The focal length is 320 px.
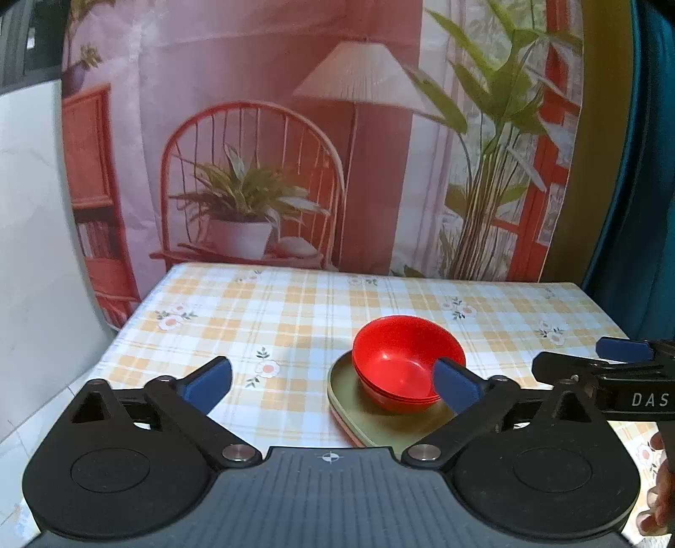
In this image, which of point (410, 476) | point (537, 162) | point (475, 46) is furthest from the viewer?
point (537, 162)

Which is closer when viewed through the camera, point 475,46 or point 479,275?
point 475,46

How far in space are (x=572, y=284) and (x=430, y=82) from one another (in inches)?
23.63

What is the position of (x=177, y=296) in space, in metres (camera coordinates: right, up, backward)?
(-0.268, -0.022, -0.506)

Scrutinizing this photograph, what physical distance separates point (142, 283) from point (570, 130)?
114.4cm

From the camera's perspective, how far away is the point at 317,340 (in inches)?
17.50

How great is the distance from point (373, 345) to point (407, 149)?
409 mm

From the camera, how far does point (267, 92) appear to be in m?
0.516

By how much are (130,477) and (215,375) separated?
0.077 meters

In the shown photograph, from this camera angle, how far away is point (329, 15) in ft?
1.398

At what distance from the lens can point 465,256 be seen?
2.222 feet

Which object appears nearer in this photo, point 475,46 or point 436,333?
point 436,333

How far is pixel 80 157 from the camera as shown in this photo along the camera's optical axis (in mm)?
564

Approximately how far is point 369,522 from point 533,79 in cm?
74.3

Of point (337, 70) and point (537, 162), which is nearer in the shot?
point (337, 70)

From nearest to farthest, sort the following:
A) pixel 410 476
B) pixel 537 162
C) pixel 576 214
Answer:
pixel 410 476 < pixel 537 162 < pixel 576 214

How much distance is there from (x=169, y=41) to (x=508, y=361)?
0.872 m

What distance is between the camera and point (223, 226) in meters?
0.669

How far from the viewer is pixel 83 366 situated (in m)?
0.893

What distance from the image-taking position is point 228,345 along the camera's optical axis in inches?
16.57

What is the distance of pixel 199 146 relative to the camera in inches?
22.59

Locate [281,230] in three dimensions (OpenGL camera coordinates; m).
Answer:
(-0.108, 0.117, -0.671)

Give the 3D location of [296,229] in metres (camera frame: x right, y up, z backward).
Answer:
(-0.074, 0.120, -0.671)
